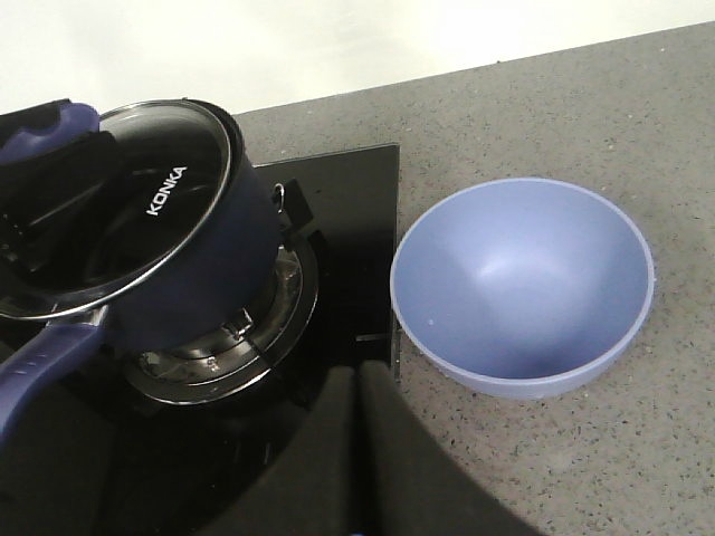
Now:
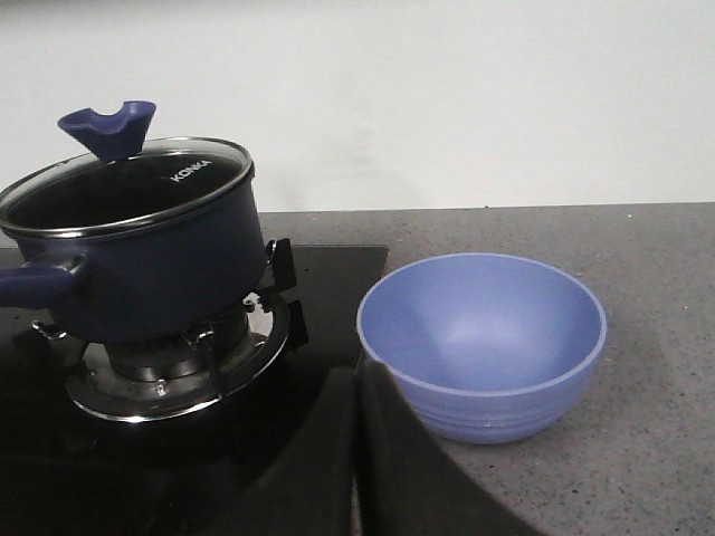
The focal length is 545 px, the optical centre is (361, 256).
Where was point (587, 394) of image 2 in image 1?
hidden
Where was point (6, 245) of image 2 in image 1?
hidden
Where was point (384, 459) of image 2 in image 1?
on the gripper
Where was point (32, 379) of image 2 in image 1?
[90, 365]
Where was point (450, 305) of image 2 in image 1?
[480, 234]
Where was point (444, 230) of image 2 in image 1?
[455, 106]
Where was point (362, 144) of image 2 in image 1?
[346, 17]
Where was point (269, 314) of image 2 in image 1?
[293, 254]
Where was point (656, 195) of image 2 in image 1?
[691, 13]
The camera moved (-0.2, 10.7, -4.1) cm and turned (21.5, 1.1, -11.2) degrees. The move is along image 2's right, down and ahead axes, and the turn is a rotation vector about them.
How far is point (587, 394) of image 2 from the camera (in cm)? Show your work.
Match in image 1: hidden, so can't triangulate
Estimated depth ≈ 36.7 cm
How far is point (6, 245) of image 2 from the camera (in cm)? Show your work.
Match in image 1: hidden, so can't triangulate
Estimated depth ≈ 66.6 cm
